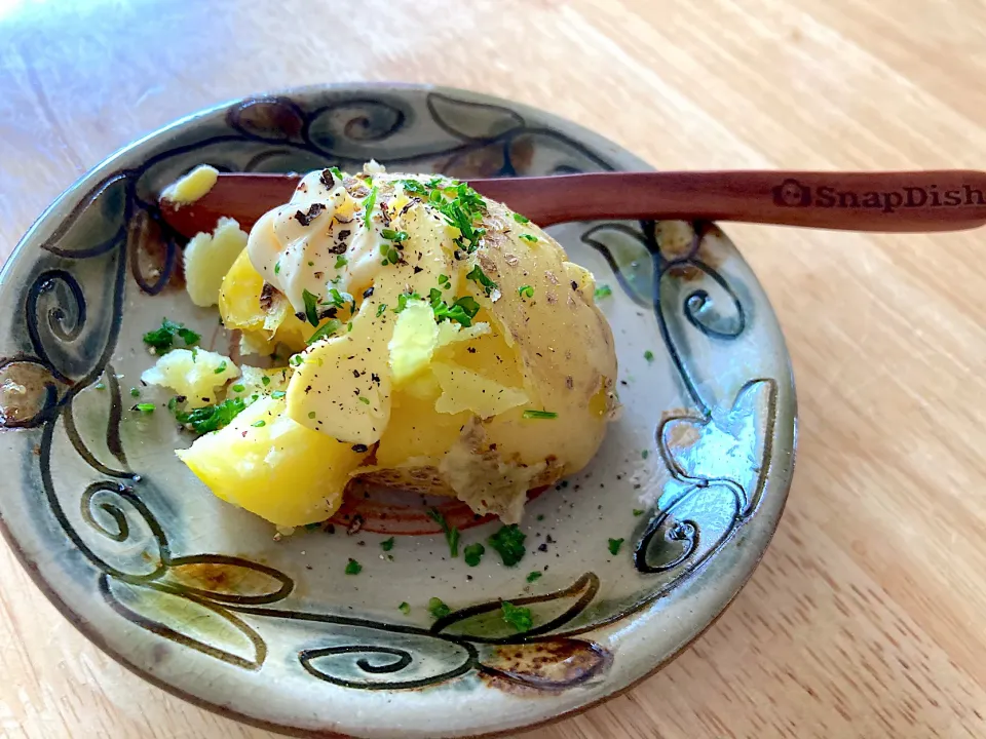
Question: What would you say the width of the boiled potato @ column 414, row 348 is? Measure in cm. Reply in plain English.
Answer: The width of the boiled potato @ column 414, row 348 is 6.3 cm.

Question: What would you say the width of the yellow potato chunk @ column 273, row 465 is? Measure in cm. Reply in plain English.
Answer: The width of the yellow potato chunk @ column 273, row 465 is 2.3 cm.

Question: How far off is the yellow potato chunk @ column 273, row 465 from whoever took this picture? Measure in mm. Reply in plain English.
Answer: The depth of the yellow potato chunk @ column 273, row 465 is 218 mm.

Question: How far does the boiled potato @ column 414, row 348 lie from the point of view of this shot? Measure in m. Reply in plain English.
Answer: The distance between the lens and the boiled potato @ column 414, row 348 is 0.210 m.

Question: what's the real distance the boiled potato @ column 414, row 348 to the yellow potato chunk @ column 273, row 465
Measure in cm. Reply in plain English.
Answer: The straight-line distance between the boiled potato @ column 414, row 348 and the yellow potato chunk @ column 273, row 465 is 3.7 cm.

